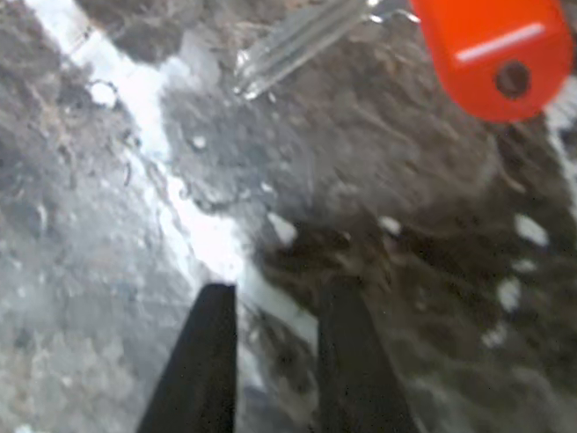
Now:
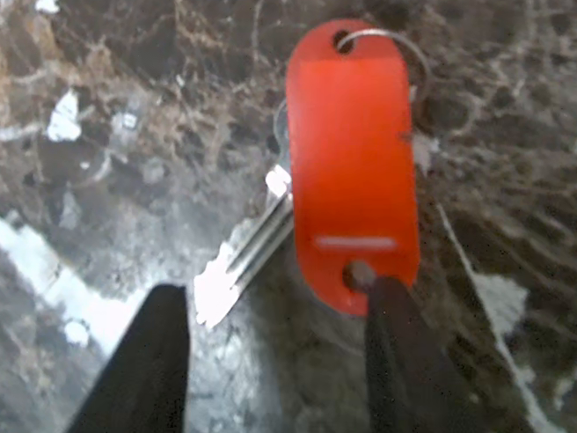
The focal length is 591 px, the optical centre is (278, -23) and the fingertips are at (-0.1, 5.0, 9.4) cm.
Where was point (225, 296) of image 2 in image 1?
[270, 72]
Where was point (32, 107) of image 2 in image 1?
out of view
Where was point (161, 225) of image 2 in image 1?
out of view
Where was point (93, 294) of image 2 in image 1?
[124, 58]
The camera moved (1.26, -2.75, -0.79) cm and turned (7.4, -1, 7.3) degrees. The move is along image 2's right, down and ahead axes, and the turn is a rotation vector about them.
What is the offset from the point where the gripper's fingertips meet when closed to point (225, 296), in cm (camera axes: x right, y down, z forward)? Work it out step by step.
In image 1: (270, 72)
Lens distortion: small, but non-square pixels can throw off triangulation
Depth by eye ≈ 11.4 cm
Right of the camera ≈ -1.0 cm
Down from the camera ≈ 5.8 cm
Offset = (right, down, depth) - fingertips = (-1.0, 5.8, 11.4) - (-0.1, 5.0, 9.4) = (-0.9, 0.8, 2.0) cm
If I closed now, would that point be between the fingertips? maybe
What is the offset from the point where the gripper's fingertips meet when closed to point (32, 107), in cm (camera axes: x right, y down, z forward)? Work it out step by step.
In image 1: out of view, so can't triangulate
Depth by eye ≈ 13.2 cm
Right of the camera ≈ -5.5 cm
Down from the camera ≈ 2.7 cm
Offset = (right, down, depth) - fingertips = (-5.5, 2.7, 13.2) - (-0.1, 5.0, 9.4) = (-5.4, -2.3, 3.8) cm
If I closed now, would that point be between the fingertips? no
